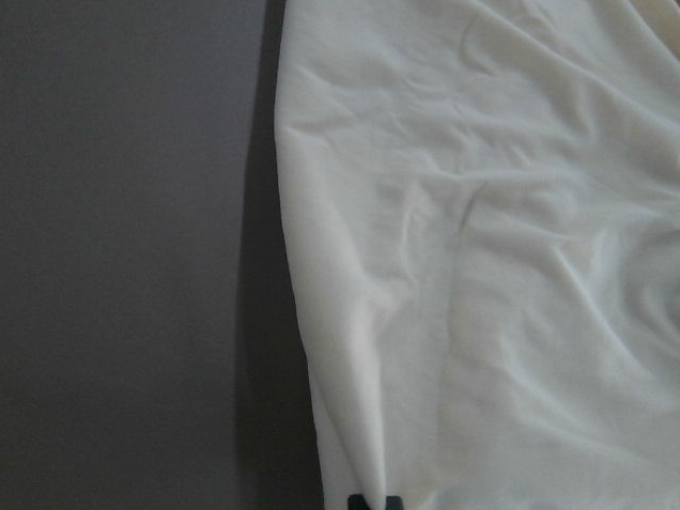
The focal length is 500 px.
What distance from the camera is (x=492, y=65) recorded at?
8.60 inches

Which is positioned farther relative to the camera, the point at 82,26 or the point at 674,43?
the point at 674,43

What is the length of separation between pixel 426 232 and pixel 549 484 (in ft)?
0.373

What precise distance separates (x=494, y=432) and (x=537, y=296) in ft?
0.195

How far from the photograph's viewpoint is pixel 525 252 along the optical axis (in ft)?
0.687

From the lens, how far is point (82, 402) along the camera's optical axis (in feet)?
0.487

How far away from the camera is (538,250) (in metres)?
0.211

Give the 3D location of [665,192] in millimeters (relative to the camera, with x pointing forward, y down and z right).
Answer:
(248, -31, 163)

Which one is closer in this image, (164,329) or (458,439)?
(164,329)

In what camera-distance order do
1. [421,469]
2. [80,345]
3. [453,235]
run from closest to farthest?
1. [80,345]
2. [421,469]
3. [453,235]

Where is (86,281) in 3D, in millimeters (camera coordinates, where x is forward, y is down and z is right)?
(153, 8, -78)

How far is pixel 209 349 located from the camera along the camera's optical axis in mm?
165

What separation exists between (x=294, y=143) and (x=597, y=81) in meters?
0.153

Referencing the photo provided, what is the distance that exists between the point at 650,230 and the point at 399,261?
14.2cm

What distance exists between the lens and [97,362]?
15.1 cm

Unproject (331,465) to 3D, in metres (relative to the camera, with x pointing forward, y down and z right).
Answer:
(0.156, 0.066, -0.003)

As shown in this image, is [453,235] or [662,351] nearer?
[453,235]

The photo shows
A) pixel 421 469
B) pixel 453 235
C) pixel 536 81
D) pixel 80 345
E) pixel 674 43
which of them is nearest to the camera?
pixel 80 345

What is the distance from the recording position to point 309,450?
0.173 m

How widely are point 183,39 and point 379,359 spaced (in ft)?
0.438

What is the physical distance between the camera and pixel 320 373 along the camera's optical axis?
0.160 metres

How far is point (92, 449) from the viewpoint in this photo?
0.148m

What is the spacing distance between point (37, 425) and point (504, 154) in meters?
0.195
